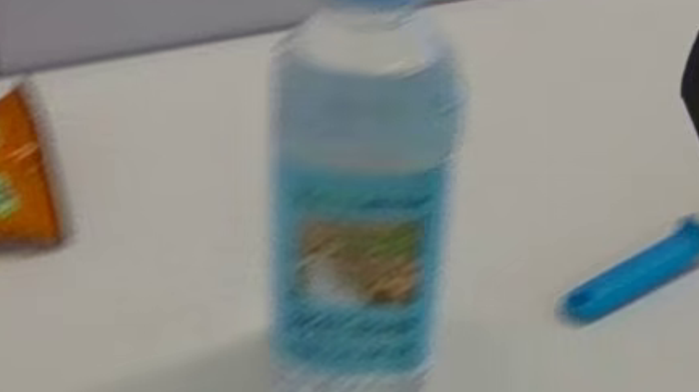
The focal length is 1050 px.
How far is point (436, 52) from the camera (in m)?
0.32
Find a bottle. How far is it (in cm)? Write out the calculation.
Pixel: (365, 65)
Edges: (275, 166), (448, 168)
Span in pixels = sqrt((448 - 275)^2 + (168 - 166)^2) = 173 px
Real span ≈ 5.3 cm
Distance = focal length * real span / span in pixels = 1050 * 5.3 / 173 = 32.2 cm
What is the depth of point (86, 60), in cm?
61.4
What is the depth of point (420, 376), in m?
0.37
